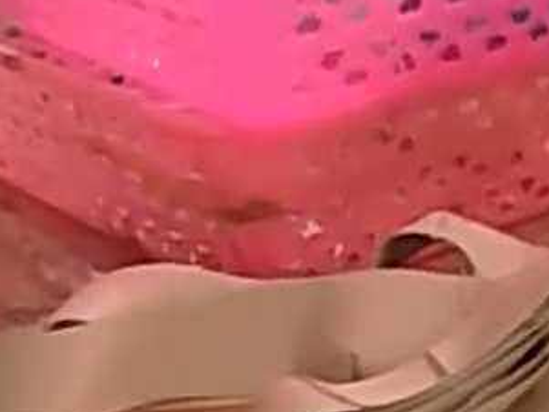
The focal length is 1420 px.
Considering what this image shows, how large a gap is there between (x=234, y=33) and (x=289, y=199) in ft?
0.36

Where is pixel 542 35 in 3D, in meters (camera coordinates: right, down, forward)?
(0.130, -0.083, 0.687)

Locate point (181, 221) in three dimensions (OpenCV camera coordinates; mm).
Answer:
(-48, 8, 732)

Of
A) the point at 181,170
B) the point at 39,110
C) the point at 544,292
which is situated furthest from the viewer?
the point at 39,110

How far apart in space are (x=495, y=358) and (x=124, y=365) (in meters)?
0.17

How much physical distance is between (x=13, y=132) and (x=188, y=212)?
0.18 m

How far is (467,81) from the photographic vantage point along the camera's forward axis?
689 mm

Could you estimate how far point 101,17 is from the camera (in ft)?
2.42

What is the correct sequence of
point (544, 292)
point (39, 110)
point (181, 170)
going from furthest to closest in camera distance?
1. point (39, 110)
2. point (181, 170)
3. point (544, 292)

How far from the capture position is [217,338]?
0.64m

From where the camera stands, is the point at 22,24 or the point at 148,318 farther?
the point at 22,24

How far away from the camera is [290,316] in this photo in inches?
25.49

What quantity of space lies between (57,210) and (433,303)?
12.14 inches

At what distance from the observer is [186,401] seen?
645 millimetres

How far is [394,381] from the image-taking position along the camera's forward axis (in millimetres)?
623

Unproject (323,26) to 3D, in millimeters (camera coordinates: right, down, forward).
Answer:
(21, -77, 606)

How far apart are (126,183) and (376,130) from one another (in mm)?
180

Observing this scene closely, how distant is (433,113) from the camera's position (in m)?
0.71

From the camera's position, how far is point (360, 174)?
28.45 inches

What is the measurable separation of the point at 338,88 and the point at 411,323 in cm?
11.0

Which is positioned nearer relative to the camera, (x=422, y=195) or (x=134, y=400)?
(x=134, y=400)

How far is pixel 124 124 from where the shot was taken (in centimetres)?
75.4
